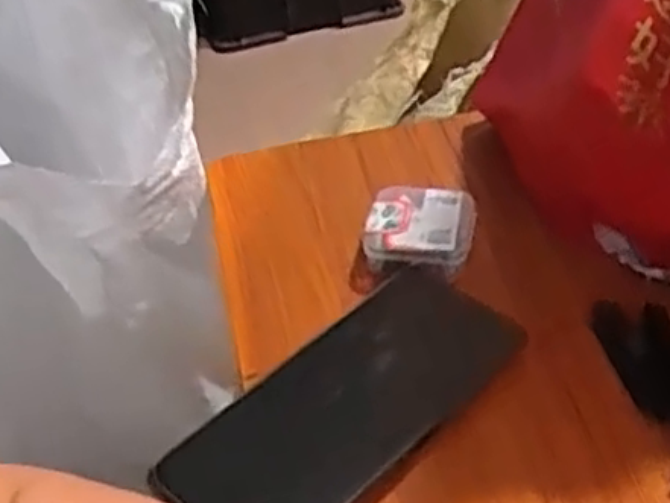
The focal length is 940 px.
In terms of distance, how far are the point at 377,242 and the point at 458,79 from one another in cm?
33.0

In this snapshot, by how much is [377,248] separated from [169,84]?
222 millimetres

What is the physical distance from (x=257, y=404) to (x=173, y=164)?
143mm

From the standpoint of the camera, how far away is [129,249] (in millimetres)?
540

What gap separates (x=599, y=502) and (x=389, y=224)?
180 millimetres

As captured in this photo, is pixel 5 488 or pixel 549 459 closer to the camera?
pixel 5 488

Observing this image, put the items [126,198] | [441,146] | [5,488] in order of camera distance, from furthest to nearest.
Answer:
[441,146]
[126,198]
[5,488]

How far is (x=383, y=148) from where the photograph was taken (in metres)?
0.592

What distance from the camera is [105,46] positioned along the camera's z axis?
64.1 cm

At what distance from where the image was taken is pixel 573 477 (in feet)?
1.288

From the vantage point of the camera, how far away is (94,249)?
20.90 inches

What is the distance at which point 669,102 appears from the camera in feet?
1.297

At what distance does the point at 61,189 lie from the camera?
468 millimetres

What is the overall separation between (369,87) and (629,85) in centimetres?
43.1

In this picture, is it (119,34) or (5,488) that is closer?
(5,488)

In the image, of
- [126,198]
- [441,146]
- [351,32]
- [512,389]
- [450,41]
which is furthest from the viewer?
[351,32]

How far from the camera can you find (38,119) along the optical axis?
72.4 cm

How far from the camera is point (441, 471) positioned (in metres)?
0.402

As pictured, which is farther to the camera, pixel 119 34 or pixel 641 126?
pixel 119 34

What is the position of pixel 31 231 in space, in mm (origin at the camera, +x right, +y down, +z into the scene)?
(-159, -11, 511)

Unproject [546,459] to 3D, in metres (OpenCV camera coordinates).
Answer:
(0.090, 0.089, 0.400)

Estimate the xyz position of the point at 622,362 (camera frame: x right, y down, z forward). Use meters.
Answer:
(0.136, 0.053, 0.437)

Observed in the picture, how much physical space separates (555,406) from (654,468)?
52 mm
